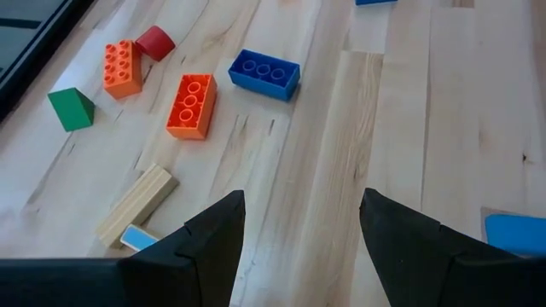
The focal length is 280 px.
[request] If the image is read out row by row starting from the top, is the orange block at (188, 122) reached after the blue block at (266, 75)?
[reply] yes
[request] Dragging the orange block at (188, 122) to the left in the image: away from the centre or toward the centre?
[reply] away from the centre
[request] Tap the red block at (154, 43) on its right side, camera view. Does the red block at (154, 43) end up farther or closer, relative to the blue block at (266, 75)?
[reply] farther
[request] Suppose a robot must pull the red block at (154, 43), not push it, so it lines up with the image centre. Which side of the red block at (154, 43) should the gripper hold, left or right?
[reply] right
